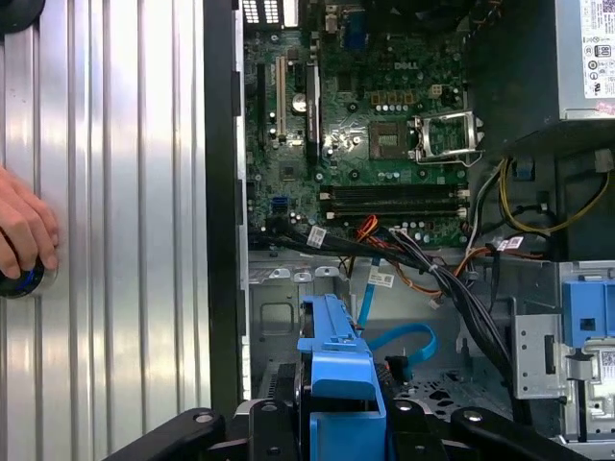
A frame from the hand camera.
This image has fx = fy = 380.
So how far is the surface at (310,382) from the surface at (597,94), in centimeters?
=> about 31.0 centimeters
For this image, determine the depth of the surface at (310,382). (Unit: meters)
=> about 0.117 meters
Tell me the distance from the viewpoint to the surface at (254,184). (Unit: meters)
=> about 0.409 meters
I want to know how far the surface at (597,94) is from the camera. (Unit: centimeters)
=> about 28.1 centimeters
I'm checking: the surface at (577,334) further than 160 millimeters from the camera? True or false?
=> true
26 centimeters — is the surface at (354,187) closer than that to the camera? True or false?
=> false
